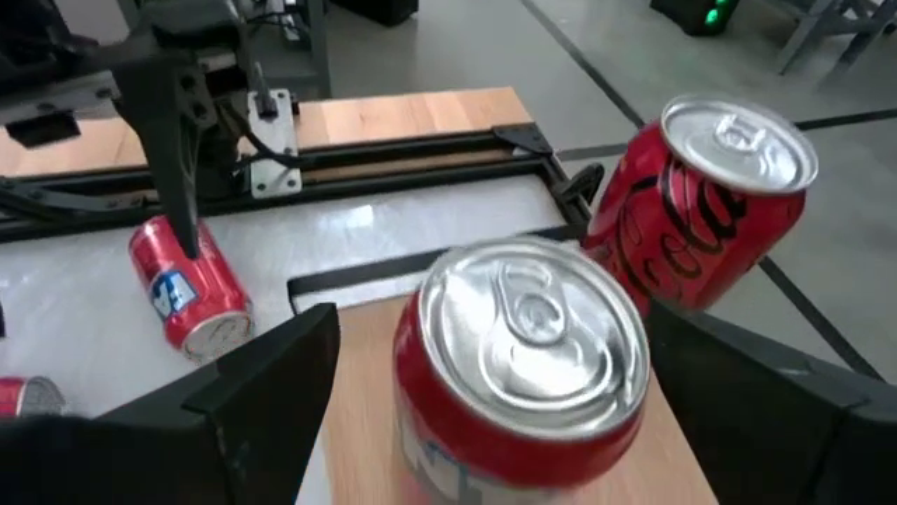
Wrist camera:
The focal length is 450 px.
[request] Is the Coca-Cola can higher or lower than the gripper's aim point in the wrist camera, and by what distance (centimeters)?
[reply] 2.0cm up
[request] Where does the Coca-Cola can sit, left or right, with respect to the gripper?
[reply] Right
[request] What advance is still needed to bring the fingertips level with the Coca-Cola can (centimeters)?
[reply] 5.3cm
